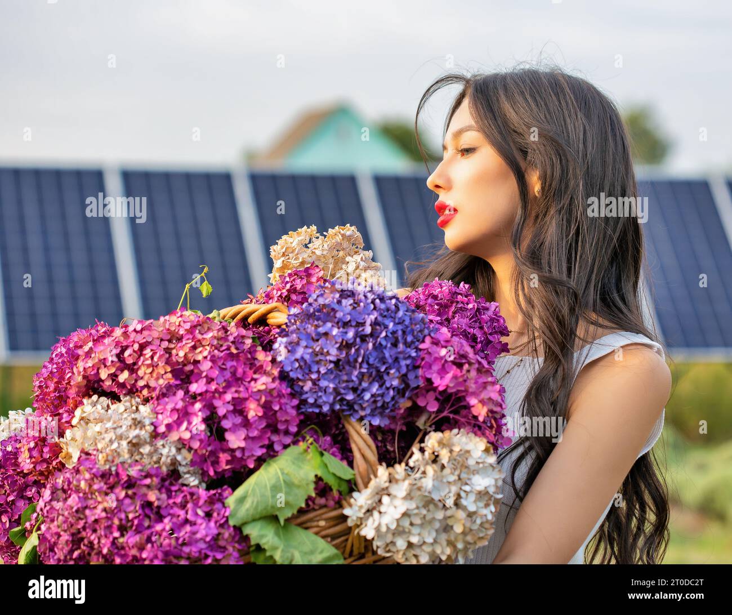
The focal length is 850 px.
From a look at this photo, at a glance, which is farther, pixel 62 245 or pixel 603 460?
pixel 62 245

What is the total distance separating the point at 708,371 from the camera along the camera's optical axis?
1004cm

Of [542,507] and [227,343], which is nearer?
[227,343]

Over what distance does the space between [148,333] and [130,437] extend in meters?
0.23

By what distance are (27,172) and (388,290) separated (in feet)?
30.8

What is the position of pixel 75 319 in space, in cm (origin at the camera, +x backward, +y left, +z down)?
(-842, 288, 12)

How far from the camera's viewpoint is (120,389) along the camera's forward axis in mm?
1768

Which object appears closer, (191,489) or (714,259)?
(191,489)

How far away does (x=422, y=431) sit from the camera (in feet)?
5.49

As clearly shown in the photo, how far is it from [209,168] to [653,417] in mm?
8879

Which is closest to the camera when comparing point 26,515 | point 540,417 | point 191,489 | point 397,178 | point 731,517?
point 191,489

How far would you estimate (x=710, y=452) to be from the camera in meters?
10.2

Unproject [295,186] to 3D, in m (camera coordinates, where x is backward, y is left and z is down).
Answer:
(-10.33, 0.85, -1.47)

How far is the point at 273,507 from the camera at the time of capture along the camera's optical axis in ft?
5.03

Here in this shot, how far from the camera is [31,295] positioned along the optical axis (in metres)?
8.66

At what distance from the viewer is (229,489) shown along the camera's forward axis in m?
1.60

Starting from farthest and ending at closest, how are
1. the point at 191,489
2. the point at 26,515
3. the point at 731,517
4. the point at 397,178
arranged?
1. the point at 397,178
2. the point at 731,517
3. the point at 26,515
4. the point at 191,489

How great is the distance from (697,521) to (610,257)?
7.46 m

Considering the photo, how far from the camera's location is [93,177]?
392 inches

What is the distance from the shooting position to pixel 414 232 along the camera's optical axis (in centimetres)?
966

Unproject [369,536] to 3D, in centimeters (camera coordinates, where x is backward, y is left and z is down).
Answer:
(-150, -1, 40)

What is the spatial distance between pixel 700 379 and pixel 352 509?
939 centimetres

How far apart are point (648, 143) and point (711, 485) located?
86.6 feet
